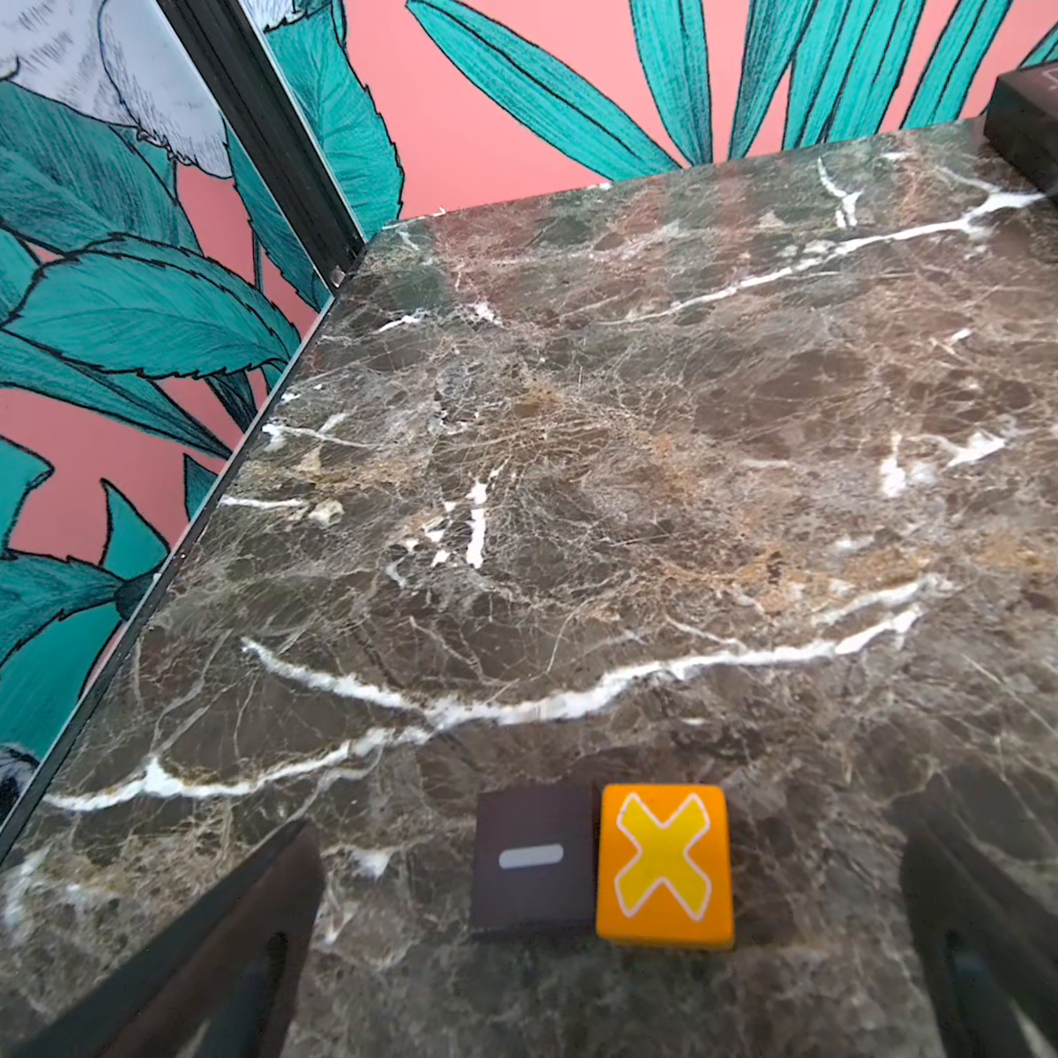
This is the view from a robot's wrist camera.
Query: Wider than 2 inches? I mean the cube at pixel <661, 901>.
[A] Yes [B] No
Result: B
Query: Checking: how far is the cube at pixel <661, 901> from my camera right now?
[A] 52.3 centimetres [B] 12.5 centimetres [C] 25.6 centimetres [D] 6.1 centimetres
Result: B
